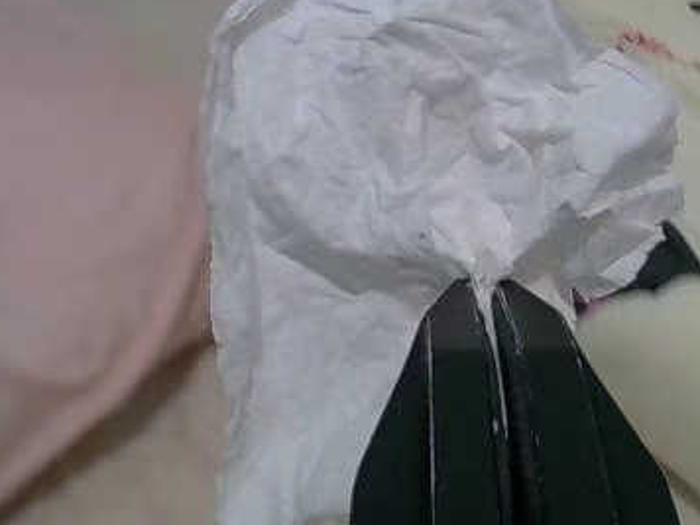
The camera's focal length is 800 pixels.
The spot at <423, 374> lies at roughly 90 mm from the camera.
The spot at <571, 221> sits 120 mm from the camera.
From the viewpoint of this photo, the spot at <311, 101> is 133 mm away.
